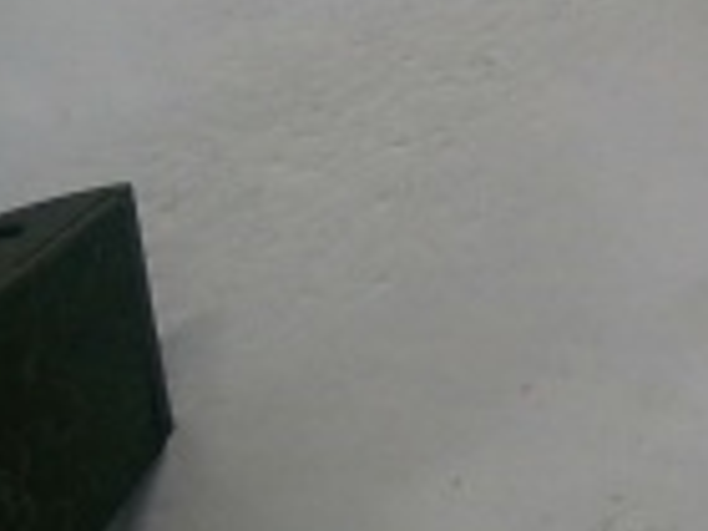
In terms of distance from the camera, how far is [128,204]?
8.9cm

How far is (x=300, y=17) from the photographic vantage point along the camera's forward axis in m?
0.122

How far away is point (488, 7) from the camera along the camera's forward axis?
11.8 centimetres

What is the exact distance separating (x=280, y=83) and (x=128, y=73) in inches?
0.63

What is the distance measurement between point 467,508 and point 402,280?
0.075 ft

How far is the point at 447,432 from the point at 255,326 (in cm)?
2.1

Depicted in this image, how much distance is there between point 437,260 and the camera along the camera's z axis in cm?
10.5

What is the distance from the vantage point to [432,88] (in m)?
0.114

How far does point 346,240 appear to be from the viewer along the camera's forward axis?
4.26 inches

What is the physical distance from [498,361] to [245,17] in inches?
1.92

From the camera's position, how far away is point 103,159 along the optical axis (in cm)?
11.8

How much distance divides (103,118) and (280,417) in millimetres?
39

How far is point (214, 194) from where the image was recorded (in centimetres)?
11.3

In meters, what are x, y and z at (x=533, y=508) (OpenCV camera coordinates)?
(0.015, 0.021, 0.092)

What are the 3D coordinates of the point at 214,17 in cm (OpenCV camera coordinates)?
(-1.4, -2.6, 12.4)

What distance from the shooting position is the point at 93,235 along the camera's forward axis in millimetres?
85

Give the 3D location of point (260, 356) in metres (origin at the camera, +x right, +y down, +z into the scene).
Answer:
(-0.008, 0.008, 0.104)
